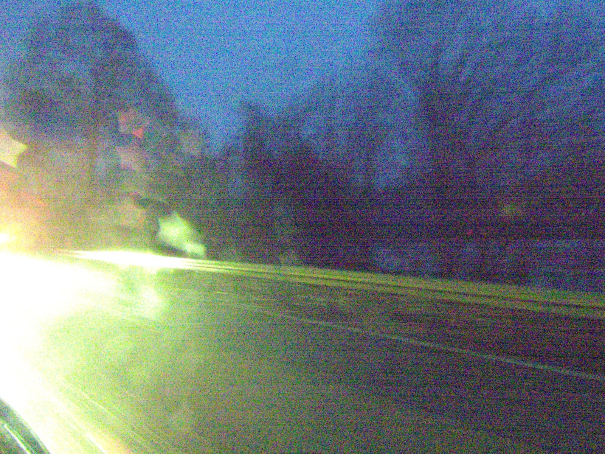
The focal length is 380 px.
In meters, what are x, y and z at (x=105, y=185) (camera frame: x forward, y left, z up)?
(25.50, 13.28, 2.74)

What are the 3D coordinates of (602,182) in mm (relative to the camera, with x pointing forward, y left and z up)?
(22297, -17864, 2573)

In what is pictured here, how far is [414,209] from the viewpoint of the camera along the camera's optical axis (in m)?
25.9

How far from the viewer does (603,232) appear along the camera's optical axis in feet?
80.3

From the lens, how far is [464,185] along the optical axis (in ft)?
102

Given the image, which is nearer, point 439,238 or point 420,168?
point 420,168

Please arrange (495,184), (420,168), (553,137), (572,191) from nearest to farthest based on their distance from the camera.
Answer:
(572,191)
(553,137)
(495,184)
(420,168)

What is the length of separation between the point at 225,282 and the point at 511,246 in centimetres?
2104

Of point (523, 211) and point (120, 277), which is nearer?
point (120, 277)

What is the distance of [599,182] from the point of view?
22400 mm

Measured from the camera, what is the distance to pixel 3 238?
19.4 metres

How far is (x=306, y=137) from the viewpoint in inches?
83.0

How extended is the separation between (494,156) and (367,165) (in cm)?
1261

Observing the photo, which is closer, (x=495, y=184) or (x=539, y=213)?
(x=539, y=213)

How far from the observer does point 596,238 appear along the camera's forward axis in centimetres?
2475

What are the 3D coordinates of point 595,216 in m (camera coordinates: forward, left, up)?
(24.69, -19.32, 0.68)

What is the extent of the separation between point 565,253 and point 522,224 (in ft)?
13.1

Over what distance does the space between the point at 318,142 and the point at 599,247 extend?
2962cm

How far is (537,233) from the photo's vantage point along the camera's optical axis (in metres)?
24.5

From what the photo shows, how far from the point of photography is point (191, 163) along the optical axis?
68.1m

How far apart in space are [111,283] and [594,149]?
2404 cm

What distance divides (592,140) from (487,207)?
407 inches

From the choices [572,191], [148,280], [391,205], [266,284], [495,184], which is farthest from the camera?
[391,205]
